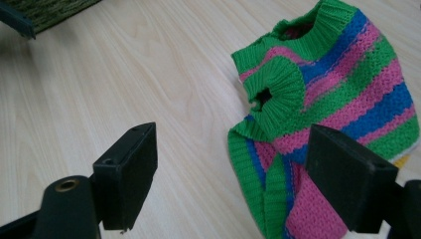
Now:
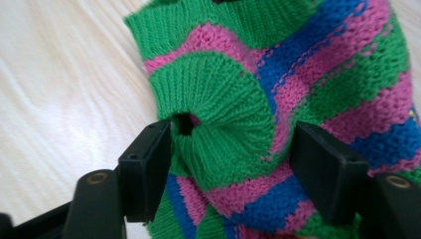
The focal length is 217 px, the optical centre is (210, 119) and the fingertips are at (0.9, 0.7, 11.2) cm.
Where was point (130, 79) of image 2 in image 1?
[227, 89]
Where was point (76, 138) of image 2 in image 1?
[193, 119]
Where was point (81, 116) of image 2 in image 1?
[197, 108]
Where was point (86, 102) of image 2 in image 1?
[200, 100]
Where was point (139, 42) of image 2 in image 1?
[239, 64]
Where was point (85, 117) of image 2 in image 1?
[199, 108]
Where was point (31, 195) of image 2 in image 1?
[168, 152]
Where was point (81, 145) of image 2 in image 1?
[196, 123]
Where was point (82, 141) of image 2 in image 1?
[197, 121]
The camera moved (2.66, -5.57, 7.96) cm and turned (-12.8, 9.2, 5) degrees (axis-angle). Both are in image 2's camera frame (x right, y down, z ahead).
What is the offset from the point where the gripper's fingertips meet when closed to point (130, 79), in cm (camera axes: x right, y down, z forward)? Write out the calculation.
In image 1: (227, 89)
Lens distortion: small
Corrected for the turn = (227, 89) rotated by (12.8, -9.2, -5) degrees = (187, 37)
Shift in x = 187 − 130 = 57 px
Pixels from centre = 187 − 210 = -23 px
Depth = (focal length × move right − pixels from centre × move ahead) / shift = (217 × 2.66 − (-23) × 7.96) / 57 = (577.22 − (-183.08)) / 57 = 760.3 / 57 = 13.3 cm
Right of the camera = (x − centre x) × depth / focal length = (130 − 210) × 13.3 / 217 = -4.9 cm
Down from the camera = (y − centre y) × depth / focal length = (79 − 119) × 13.3 / 217 = -2.5 cm
Offset = (right, down, depth) − fingertips = (-4.9, -2.5, 13.3) − (0.9, 0.7, 11.2) = (-5.8, -3.2, 2.1) cm
Between the fingers? no
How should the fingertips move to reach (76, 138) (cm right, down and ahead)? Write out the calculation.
In image 1: (193, 119)
Lens distortion: small
Corrected for the turn = (193, 119) rotated by (12.8, -9.2, -5) degrees = (154, 72)
Shift in x = 154 − 76 = 78 px
Pixels from centre = 154 − 210 = -56 px
Depth = (focal length × move right − pixels from centre × move ahead) / shift = (217 × 2.66 − (-56) × 7.96) / 78 = (577.22 − (-445.76)) / 78 = 1022.98 / 78 = 13.1 cm
Right of the camera = (x − centre x) × depth / focal length = (76 − 210) × 13.1 / 217 = -8.1 cm
Down from the camera = (y − centre y) × depth / focal length = (138 − 119) × 13.1 / 217 = 1.1 cm
Offset = (right, down, depth) − fingertips = (-8.1, 1.1, 13.1) − (0.9, 0.7, 11.2) = (-9.0, 0.4, 1.9) cm
Between the fingers? no
